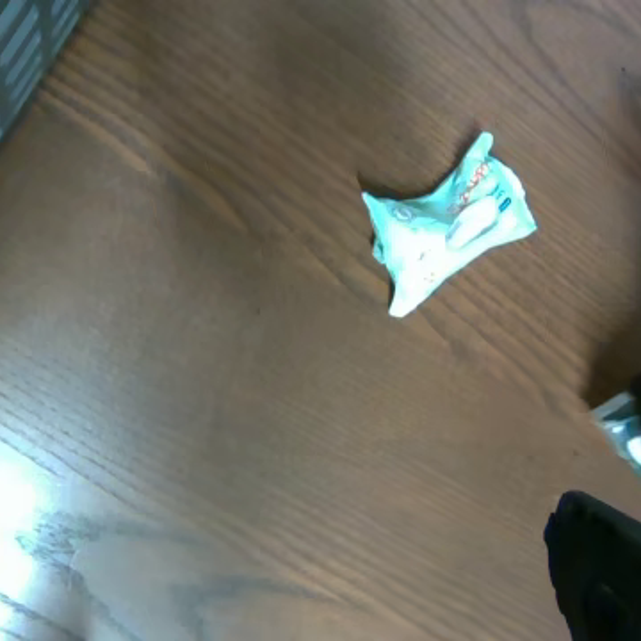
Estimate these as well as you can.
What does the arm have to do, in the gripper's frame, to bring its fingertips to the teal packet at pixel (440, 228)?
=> 0.110 m right, then 0.034 m down, then 0.280 m forward
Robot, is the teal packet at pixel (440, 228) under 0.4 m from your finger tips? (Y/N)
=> Y
